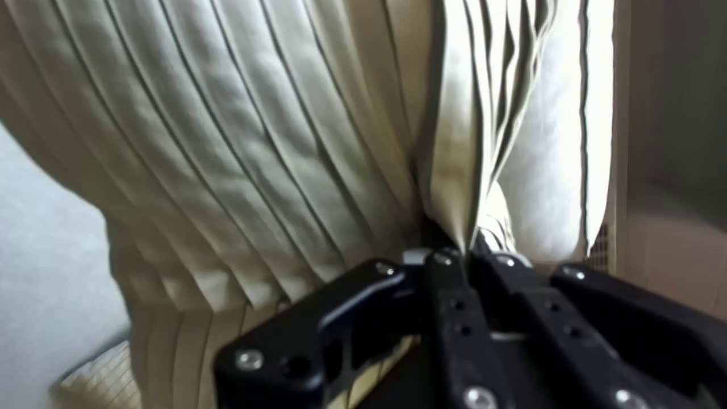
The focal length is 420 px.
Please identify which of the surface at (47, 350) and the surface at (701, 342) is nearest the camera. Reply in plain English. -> The surface at (701, 342) is the nearer one.
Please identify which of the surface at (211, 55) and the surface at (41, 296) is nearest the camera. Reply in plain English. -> The surface at (211, 55) is the nearer one.
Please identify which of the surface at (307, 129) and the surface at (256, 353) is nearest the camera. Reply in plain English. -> The surface at (256, 353) is the nearer one.
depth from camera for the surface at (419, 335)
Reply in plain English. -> The camera is 12.7 centimetres from the surface at (419, 335).
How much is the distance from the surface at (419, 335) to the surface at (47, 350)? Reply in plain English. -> approx 55.2 centimetres
